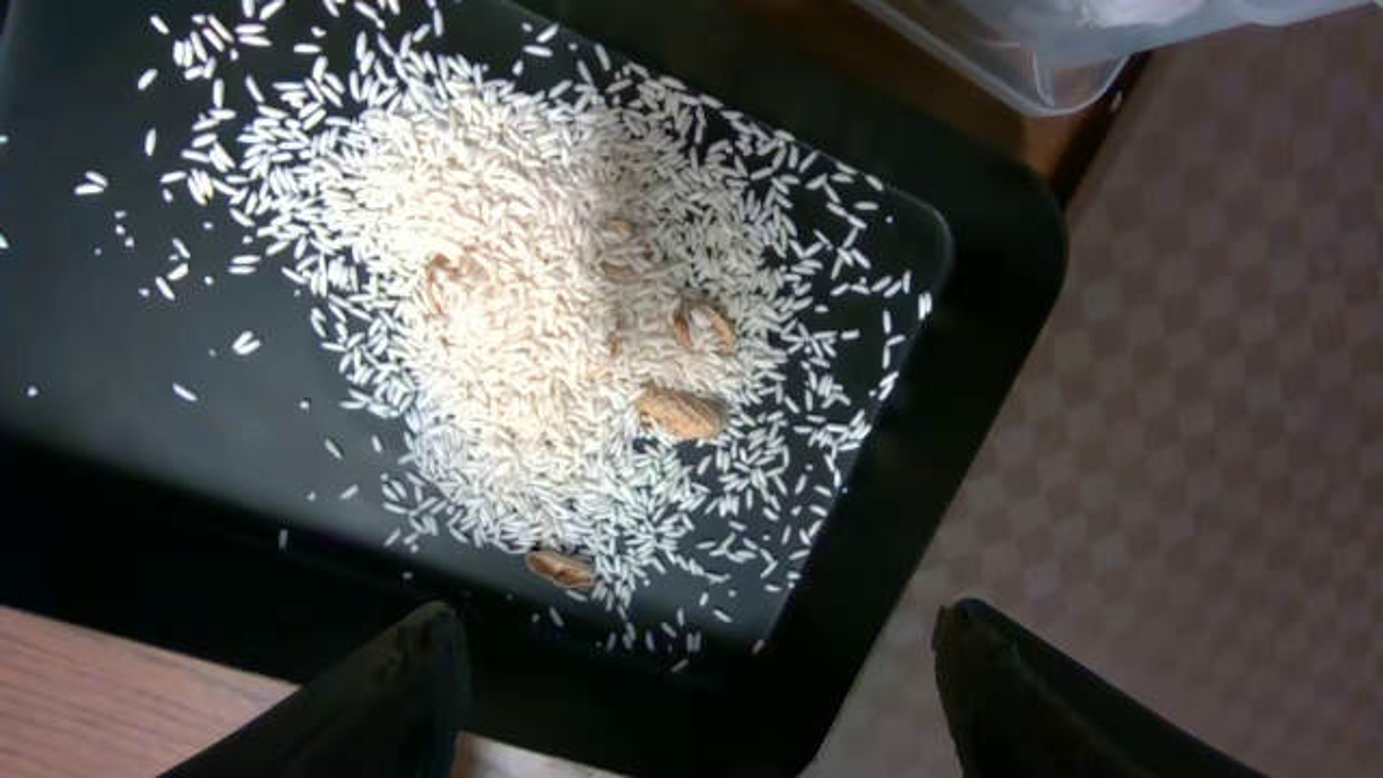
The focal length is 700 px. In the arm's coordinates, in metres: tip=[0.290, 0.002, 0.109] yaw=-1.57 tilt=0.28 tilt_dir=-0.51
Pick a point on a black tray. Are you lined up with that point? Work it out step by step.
Black tray: at (152, 562)
Where the gripper would land: (640, 424)
Error right in the image ≈ -0.130 m
Error up in the image ≈ -0.031 m
Image right, in the arm's axes = (cos(yaw), sin(yaw)) = (cos(-1.57), sin(-1.57)) = (0.001, -1.000)
Image up, in the arm's axes = (-sin(yaw), cos(yaw)) = (1.000, 0.001)
Move = error right × image right + error up × image up = -0.130 × (0.001, -1.000) + (-0.031) × (1.000, 0.001) = (-0.031, 0.130) m
New position = tip + move = (0.290, 0.002) + (-0.031, 0.130) = (0.259, 0.132) m
Distance to move = √((-0.031)² + 0.130²) = 0.134 m
Lined up (within 0.02 m)? 0.134 ≥ 0.02, so no
